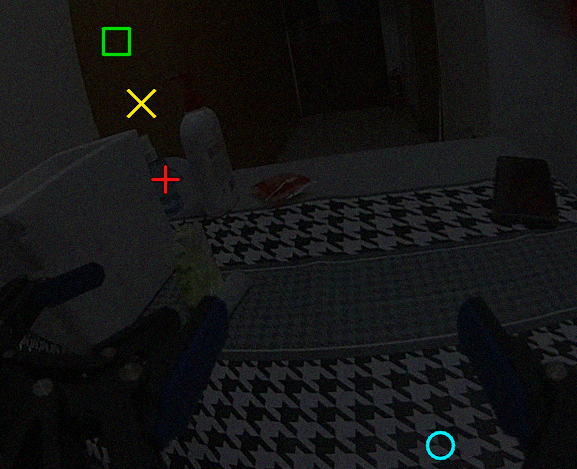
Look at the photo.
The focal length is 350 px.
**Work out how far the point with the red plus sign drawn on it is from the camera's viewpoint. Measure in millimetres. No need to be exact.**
approx. 506 mm

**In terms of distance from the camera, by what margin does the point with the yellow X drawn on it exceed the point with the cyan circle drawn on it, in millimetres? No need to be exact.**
approx. 1310 mm

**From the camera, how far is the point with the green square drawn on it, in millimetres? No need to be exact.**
approx. 1306 mm

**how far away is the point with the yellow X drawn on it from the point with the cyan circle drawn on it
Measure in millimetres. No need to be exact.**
approx. 1709 mm

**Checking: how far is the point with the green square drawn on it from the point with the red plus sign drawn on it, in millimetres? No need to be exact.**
approx. 1313 mm

